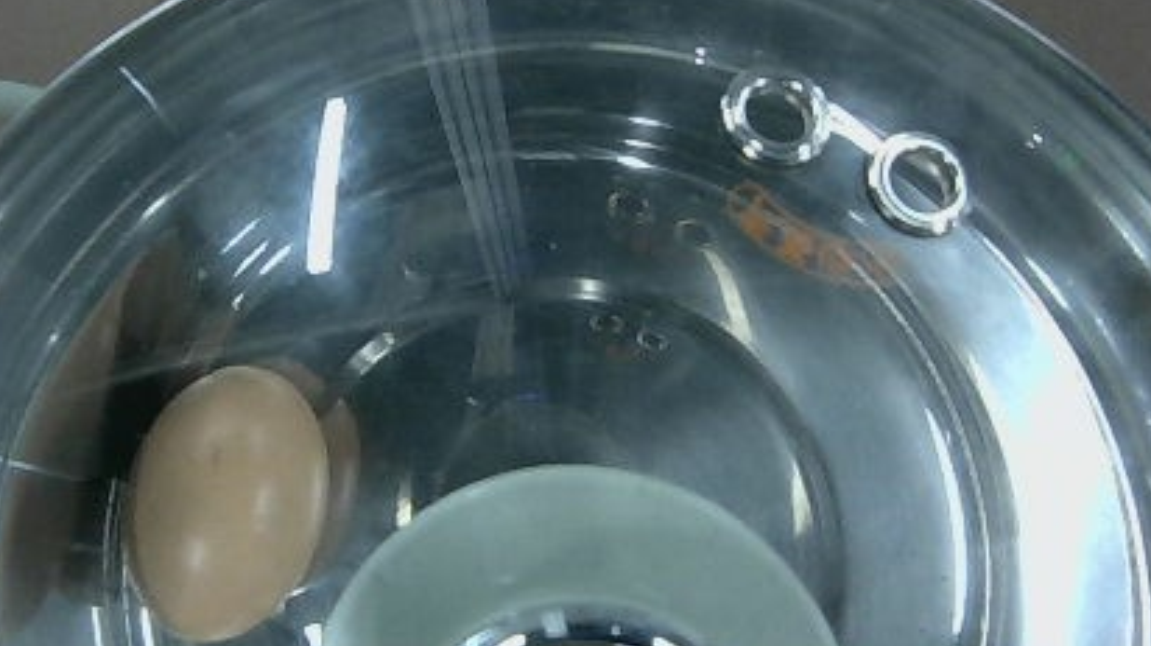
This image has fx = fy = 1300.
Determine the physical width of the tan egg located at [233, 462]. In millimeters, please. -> about 38mm
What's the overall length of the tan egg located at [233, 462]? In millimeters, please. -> about 54mm
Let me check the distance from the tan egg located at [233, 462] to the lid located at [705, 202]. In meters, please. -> about 0.107m
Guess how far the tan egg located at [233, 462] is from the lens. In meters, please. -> about 0.261m
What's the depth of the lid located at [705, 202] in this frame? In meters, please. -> about 0.234m
